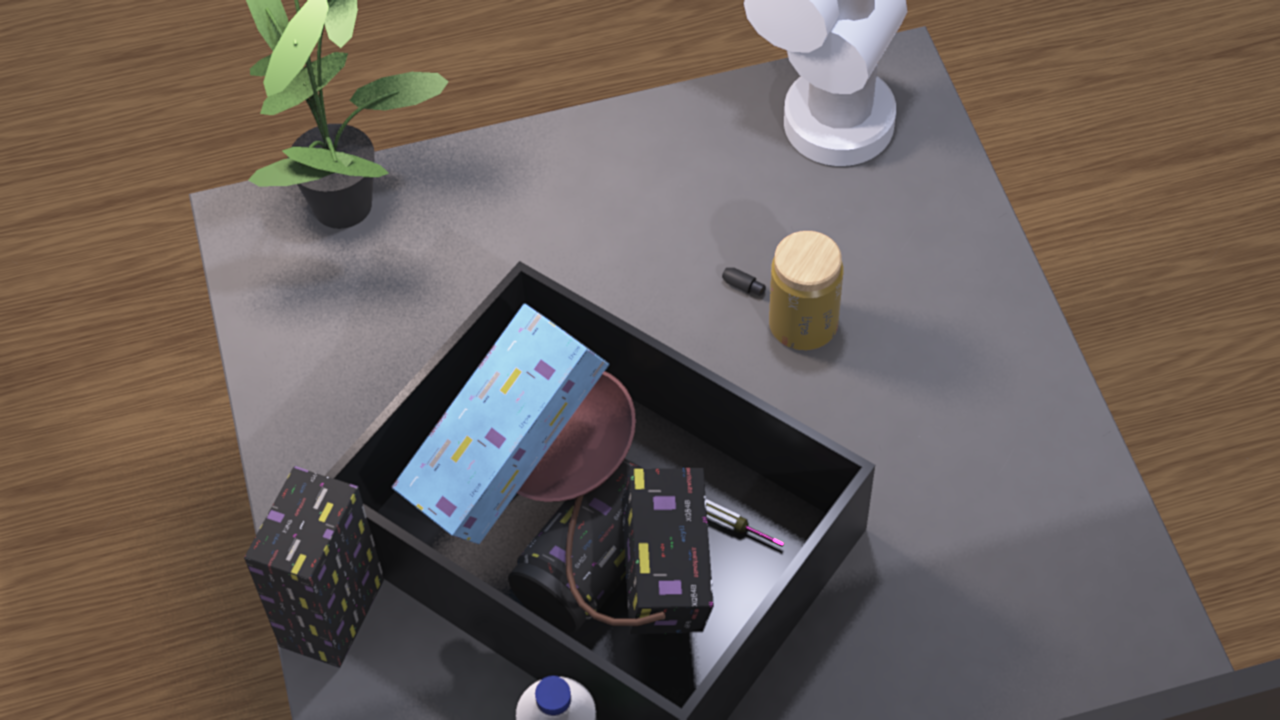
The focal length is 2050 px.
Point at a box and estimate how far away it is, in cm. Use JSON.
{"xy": [667, 549], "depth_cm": 175.7}
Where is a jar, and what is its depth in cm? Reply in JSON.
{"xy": [589, 556], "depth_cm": 182.5}
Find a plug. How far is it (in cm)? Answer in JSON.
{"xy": [743, 281], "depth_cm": 207.0}
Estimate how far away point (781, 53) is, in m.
3.101
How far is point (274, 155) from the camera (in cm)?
301.6
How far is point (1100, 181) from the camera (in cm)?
295.1
